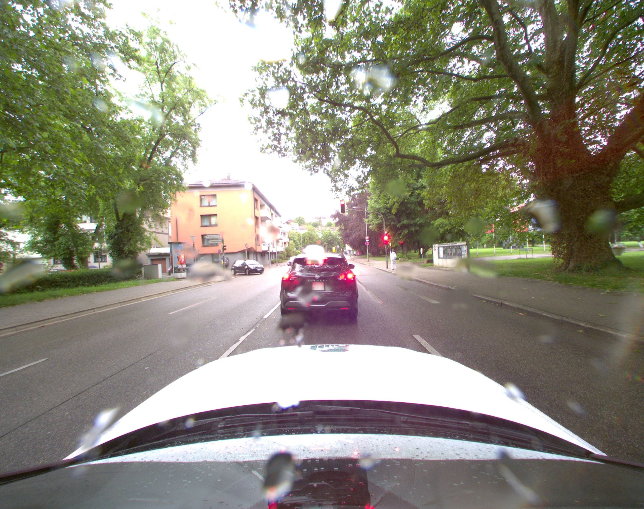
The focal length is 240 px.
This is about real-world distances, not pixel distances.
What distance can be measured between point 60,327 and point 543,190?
15.2 m

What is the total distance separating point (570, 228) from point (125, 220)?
2527cm

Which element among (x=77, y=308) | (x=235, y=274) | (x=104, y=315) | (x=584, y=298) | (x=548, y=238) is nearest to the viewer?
(x=584, y=298)

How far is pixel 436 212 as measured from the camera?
1184 inches

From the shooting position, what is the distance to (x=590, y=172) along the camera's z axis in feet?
29.9

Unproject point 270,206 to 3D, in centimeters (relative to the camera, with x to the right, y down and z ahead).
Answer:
(-1120, -918, 4813)

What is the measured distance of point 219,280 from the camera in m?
17.3

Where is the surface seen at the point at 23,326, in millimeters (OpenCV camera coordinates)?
(-7934, 1905, 6307)

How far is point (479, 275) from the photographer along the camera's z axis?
1235 cm

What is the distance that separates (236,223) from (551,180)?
32.7 meters

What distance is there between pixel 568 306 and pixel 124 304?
14.1 meters

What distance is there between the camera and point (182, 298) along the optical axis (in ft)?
32.6

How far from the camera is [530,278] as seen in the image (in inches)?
375

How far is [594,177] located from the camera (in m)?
9.03

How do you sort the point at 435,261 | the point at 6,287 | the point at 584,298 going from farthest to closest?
the point at 435,261, the point at 6,287, the point at 584,298

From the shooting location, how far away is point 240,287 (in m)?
12.6

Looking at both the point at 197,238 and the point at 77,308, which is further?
the point at 197,238

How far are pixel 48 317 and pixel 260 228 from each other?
108ft

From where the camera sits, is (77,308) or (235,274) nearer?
(77,308)

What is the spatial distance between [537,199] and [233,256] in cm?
3279

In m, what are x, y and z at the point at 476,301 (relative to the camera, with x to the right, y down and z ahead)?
(4.66, 1.47, 7.48)

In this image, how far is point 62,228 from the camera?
18822 mm

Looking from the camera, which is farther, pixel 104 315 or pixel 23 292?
pixel 23 292
